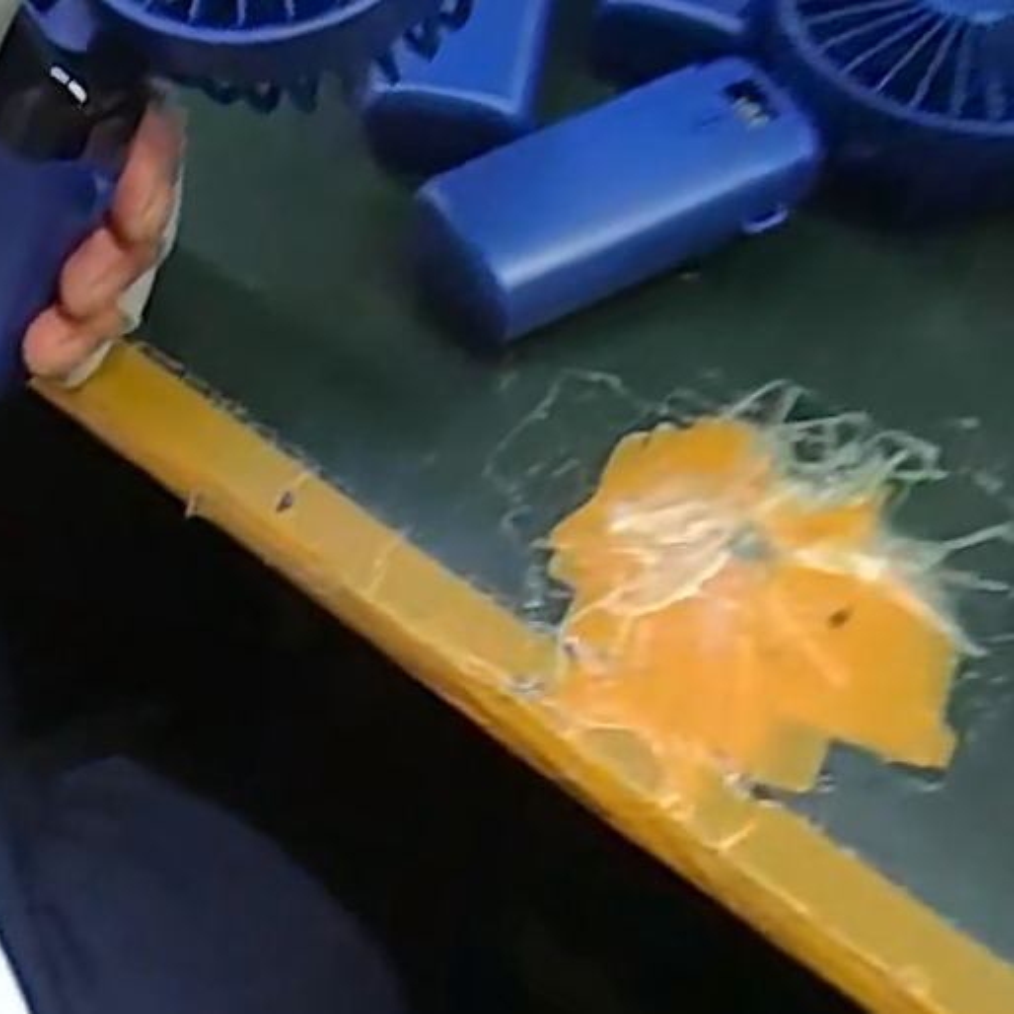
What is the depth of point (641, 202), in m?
0.287
